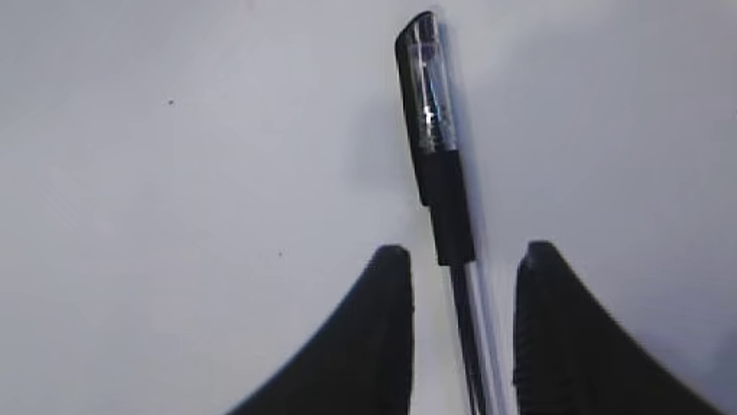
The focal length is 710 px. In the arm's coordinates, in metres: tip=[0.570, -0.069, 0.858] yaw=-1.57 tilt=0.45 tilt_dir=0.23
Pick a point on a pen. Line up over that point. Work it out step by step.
Pen: at (441, 187)
Going straight down, the gripper lands at: (482, 211)
Gap right in the picture: about -0.010 m
Gap up in the picture: about 0.007 m
Picture right, in the arm's axes = (cos(yaw), sin(yaw)) = (cos(-1.57), sin(-1.57)) = (0.001, -1.000)
Picture up, in the arm's axes = (-sin(yaw), cos(yaw)) = (1.000, 0.001)
Move = gap right * picture right + gap up * picture up = -0.010 * (0.001, -1.000) + 0.007 * (1.000, 0.001) = (0.007, 0.010) m
Target = tip + move = (0.570, -0.069) + (0.007, 0.010) = (0.577, -0.059) m
Distance to move = sqrt(0.007^2 + 0.010^2) = 0.012 m
Lined up before moving (within 0.02 m)? 0.012 < 0.02, so yes
